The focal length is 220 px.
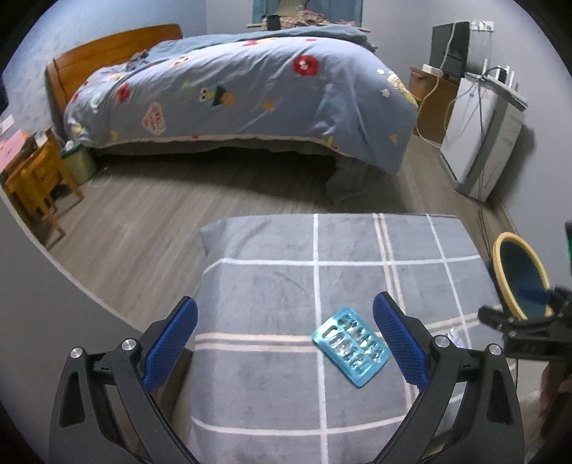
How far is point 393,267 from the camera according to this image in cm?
33.1

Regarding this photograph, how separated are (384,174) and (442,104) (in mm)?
972

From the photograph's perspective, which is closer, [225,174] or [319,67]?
[319,67]

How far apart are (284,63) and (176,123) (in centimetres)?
48.7

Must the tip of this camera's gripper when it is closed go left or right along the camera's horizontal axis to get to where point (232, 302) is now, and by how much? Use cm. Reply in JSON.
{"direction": "left", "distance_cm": 7.5}

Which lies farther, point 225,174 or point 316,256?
point 225,174

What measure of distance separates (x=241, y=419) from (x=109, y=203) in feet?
3.48

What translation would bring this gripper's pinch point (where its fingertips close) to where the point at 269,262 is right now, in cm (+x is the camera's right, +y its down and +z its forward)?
(-2.6, 0.6, 20.6)

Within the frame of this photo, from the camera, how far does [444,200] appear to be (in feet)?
2.64

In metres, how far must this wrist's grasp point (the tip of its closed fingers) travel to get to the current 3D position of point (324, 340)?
0.16

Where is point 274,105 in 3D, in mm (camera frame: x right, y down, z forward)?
(-37, -407, 597)

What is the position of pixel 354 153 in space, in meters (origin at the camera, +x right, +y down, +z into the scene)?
(0.205, -0.247, 0.602)

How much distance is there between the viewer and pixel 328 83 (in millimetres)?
515

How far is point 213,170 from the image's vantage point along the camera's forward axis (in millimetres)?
900

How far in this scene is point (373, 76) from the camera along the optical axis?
47.0 cm

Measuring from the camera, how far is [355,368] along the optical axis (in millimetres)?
226

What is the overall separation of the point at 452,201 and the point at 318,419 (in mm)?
1027

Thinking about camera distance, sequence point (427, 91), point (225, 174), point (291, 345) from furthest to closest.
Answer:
1. point (427, 91)
2. point (225, 174)
3. point (291, 345)

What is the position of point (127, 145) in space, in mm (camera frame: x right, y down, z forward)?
(-873, -495, 899)

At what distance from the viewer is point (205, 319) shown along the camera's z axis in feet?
0.91

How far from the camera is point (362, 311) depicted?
28.6cm

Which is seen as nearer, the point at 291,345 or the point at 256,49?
the point at 291,345

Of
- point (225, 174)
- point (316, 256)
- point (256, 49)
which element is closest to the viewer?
point (316, 256)

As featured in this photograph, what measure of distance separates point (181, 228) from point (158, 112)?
1.703 feet

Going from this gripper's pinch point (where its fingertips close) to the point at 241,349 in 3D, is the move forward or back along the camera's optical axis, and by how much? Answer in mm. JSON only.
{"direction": "forward", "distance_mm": 119}

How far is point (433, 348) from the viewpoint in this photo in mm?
61

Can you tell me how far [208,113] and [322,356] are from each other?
0.80 m
